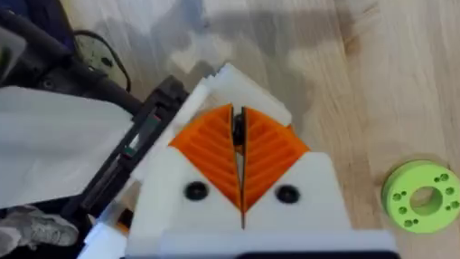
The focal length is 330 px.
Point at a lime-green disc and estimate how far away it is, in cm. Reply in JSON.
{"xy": [425, 217], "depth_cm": 39.0}
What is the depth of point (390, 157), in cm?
39.5
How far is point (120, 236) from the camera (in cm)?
22.5
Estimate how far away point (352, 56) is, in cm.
36.9
